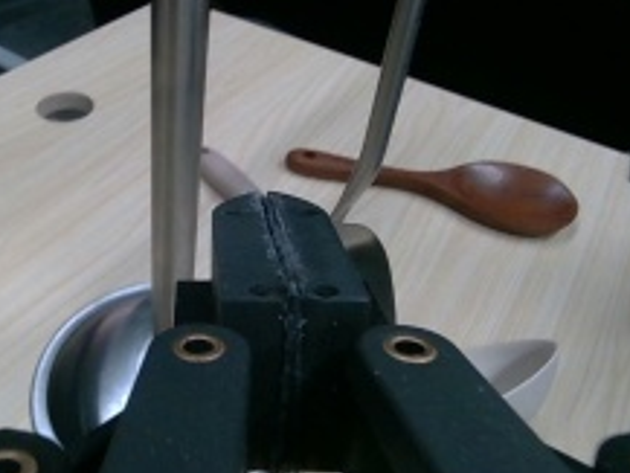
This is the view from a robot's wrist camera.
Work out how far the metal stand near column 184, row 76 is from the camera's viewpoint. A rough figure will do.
20 cm

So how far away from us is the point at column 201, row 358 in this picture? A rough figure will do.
7 cm

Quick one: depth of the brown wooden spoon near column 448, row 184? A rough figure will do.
49 cm

